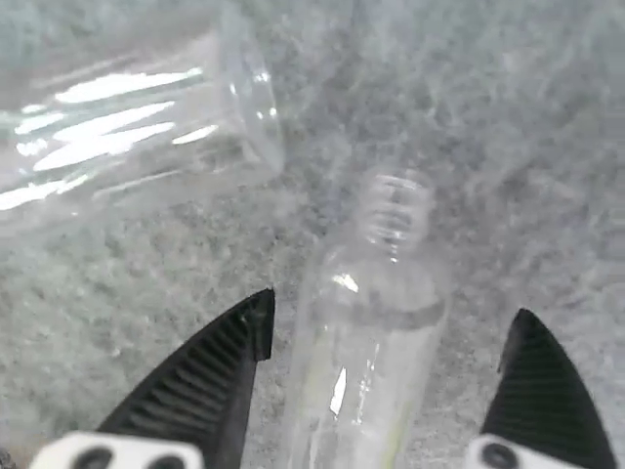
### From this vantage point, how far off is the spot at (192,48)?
The spot at (192,48) sits about 0.122 meters away.

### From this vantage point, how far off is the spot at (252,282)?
The spot at (252,282) sits about 0.155 meters away.

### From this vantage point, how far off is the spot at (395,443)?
The spot at (395,443) sits about 0.181 meters away.

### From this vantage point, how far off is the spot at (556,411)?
The spot at (556,411) sits about 0.084 meters away.

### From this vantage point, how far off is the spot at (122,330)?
The spot at (122,330) sits about 0.167 meters away.

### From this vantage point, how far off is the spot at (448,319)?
The spot at (448,319) sits about 0.157 meters away.

